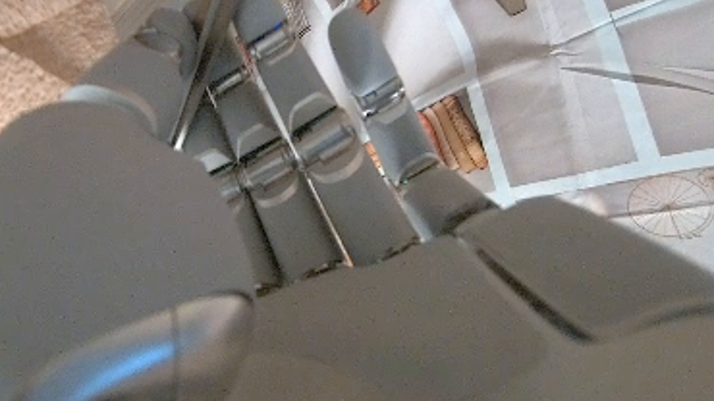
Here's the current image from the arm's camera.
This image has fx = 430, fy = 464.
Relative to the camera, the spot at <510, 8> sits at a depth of 57.3 centimeters.
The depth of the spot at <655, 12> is 49.8 centimeters.
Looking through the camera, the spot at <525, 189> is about 61.4 centimeters away.
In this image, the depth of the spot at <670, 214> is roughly 55.1 centimeters.
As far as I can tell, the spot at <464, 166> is 65.3 centimeters from the camera.
